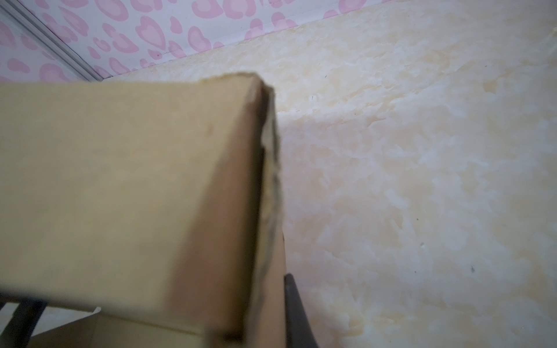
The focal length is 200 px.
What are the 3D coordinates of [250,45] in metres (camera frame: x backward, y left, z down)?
(-0.448, 0.061, -0.279)

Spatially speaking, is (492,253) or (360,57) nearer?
(492,253)

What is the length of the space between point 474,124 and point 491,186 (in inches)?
2.98

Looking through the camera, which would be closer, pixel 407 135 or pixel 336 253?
pixel 336 253

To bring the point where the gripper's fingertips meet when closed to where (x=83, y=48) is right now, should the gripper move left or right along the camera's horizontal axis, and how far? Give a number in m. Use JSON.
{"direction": "left", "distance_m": 0.557}

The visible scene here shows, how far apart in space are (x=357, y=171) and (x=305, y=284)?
138 millimetres

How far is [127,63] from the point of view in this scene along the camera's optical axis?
586mm

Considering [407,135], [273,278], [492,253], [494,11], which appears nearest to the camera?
[273,278]

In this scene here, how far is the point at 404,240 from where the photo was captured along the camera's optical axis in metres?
0.198

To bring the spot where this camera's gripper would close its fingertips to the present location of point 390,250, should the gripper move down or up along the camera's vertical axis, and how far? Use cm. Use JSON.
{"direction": "down", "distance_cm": 2.2}

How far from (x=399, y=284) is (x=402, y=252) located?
0.028 meters

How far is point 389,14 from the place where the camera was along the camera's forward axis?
1.183 feet

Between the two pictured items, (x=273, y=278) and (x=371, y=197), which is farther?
(x=371, y=197)

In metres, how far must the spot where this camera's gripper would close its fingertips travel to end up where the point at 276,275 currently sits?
0.030

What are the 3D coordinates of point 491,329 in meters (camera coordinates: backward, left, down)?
(-0.155, -0.172, 0.116)

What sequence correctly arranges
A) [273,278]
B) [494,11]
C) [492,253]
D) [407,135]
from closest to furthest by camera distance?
[273,278] → [492,253] → [407,135] → [494,11]

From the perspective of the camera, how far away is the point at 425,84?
10.70 inches

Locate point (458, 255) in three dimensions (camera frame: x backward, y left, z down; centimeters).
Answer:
(-18.1, -16.9, 7.0)

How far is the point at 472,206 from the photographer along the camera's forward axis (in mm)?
195

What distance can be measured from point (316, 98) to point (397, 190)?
0.589 ft

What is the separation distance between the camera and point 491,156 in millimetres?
210

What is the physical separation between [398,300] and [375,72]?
294mm

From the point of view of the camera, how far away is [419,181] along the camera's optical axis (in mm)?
219

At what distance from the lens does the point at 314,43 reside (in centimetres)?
38.5

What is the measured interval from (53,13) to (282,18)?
576 mm

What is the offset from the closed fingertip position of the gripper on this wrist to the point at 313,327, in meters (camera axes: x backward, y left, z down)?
(-0.093, -0.036, 0.087)

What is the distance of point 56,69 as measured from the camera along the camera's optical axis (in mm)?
558
